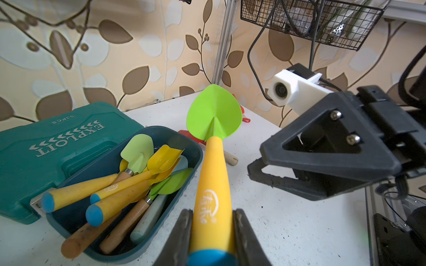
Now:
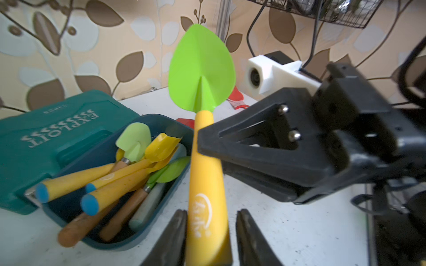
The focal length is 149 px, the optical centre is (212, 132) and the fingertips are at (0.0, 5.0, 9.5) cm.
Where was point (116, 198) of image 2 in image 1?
[119, 209]
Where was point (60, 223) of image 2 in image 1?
[63, 233]
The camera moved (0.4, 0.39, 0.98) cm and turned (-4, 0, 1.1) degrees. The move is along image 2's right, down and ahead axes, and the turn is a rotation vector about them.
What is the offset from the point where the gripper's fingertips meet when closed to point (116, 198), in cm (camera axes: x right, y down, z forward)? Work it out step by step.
Match in image 1: (119, 209)
Lens distortion: small
Without the rotation = (119, 209) rotated by (4, 0, -1.1) degrees = (123, 198)
Parallax in x = 123 − 116 = 7 px, too small to triangulate
Estimated depth ≈ 20.3 cm
Right of the camera ≈ -13.2 cm
Down from the camera ≈ 8.4 cm
From the fingertips = (right, down, depth) − fingertips = (-13.2, 8.4, 20.3) − (0.0, 5.0, 9.5) = (-13.2, 3.4, 10.8) cm
Between the fingers? no
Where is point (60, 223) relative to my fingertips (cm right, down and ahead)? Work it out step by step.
Match in image 1: (63, 233)
Lens distortion: small, but non-square pixels can throw off triangulation
Estimated depth ≈ 18.3 cm
Right of the camera ≈ -18.7 cm
Down from the camera ≈ 10.5 cm
From the fingertips = (right, down, depth) − fingertips = (-18.7, 10.5, 18.3) − (0.0, 5.0, 9.5) = (-18.7, 5.5, 8.8) cm
Between the fingers? no
